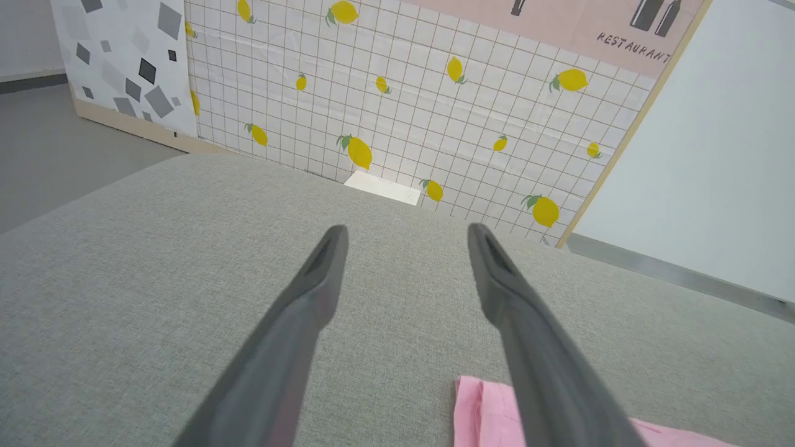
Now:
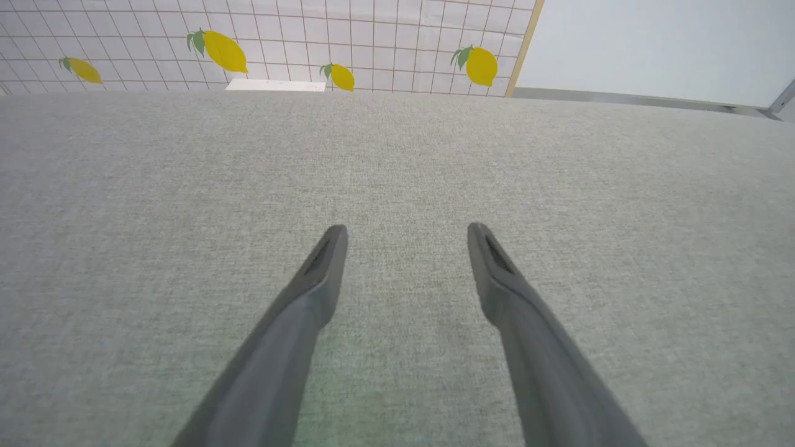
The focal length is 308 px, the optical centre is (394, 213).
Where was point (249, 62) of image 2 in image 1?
[373, 163]
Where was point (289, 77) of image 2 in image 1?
[396, 180]
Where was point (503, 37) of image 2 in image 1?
[567, 195]
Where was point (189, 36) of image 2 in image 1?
[340, 136]
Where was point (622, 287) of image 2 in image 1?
[617, 380]
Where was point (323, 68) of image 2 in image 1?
[423, 181]
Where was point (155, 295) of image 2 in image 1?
[393, 307]
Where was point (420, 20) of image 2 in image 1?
[505, 168]
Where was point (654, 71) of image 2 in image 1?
[700, 250]
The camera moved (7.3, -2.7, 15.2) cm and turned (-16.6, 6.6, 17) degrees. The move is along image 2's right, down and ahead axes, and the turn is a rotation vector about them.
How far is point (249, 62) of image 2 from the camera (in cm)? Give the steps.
Same point in image 1: (373, 163)
Lens distortion: small
Corrected for the turn = (373, 163) rotated by (16.6, -6.6, -17) degrees = (304, 79)
Disparity in x = 304 - 249 = 55 px
Pixels from centre = 304 - 394 = -90 px
Depth = (focal length * move right - pixels from centre * move ahead) / disparity = (308 * 7.3 - (-90) * 15.2) / 55 = (2248.4 - (-1368)) / 55 = 3616.4 / 55 = 65.8 cm
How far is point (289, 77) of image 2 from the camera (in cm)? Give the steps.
Same point in image 1: (396, 180)
Lens distortion: small
Corrected for the turn = (396, 180) rotated by (16.6, -6.6, -17) degrees = (335, 91)
Disparity in x = 335 - 289 = 46 px
Pixels from centre = 335 - 394 = -59 px
Depth = (focal length * move right - pixels from centre * move ahead) / disparity = (308 * 7.3 - (-59) * 15.2) / 46 = (2248.4 - (-896.8)) / 46 = 3145.2 / 46 = 68.4 cm
